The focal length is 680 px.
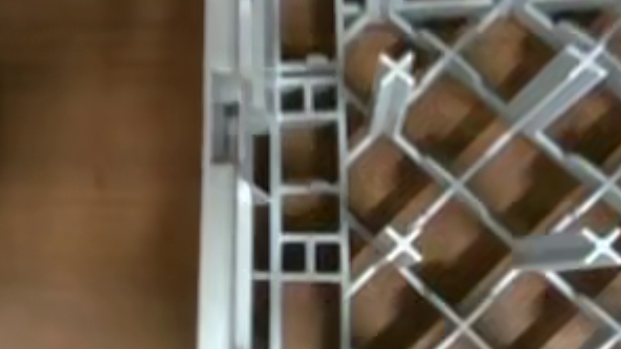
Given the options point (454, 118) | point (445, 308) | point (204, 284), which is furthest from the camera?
point (454, 118)

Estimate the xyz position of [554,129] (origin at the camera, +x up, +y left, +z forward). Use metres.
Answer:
(0.019, -0.099, 0.307)

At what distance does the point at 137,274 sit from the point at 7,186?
81 mm

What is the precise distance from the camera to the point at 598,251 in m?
0.204

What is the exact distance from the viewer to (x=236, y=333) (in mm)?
210

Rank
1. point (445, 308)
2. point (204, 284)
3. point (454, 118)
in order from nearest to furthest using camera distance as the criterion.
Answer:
point (204, 284), point (445, 308), point (454, 118)

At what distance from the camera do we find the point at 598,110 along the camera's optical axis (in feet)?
1.008

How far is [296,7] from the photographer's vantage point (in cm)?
32.0

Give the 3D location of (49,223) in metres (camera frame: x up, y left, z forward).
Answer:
(-0.024, 0.126, 0.315)

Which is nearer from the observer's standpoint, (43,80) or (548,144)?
(548,144)

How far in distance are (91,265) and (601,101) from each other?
9.12 inches

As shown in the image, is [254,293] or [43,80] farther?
[43,80]

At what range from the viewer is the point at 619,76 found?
29.6cm

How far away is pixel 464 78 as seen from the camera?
29.2 centimetres

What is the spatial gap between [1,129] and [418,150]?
0.661ft

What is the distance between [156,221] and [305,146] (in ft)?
0.252

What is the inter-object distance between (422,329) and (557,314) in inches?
2.03

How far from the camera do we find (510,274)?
28.2 cm

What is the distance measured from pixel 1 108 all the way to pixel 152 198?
0.095 m

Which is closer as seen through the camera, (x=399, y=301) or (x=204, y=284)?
(x=204, y=284)

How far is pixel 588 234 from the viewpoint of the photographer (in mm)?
206

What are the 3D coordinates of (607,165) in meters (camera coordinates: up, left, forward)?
(0.004, -0.117, 0.304)

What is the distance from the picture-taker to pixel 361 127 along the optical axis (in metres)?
0.303
